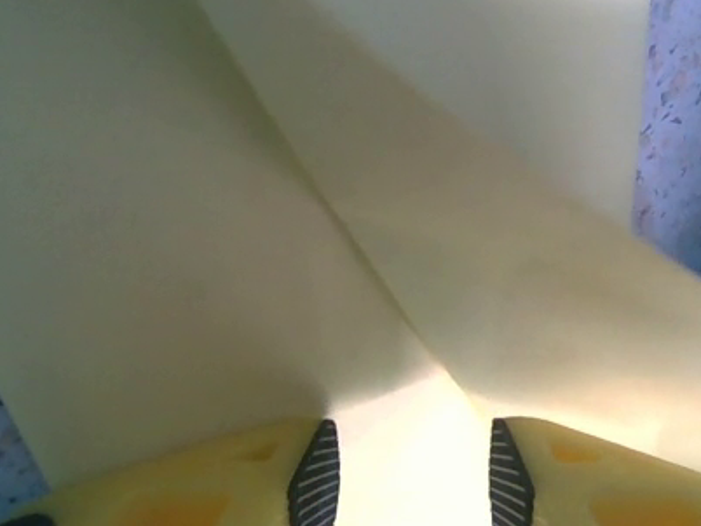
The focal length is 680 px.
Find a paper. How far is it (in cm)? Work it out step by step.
Location: (163, 289)
Opposite edges: (22, 431), (417, 8)
Apparent size = sqrt((417 - 22)^2 + (431 - 8)^2) = 579 px
Real size ≈ 6.1 cm
Depth = focal length * real size / apparent size = 680 * 6.1 / 579 = 7.2 cm
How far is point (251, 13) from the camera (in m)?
0.066
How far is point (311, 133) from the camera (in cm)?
7.5
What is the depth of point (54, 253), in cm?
6.3
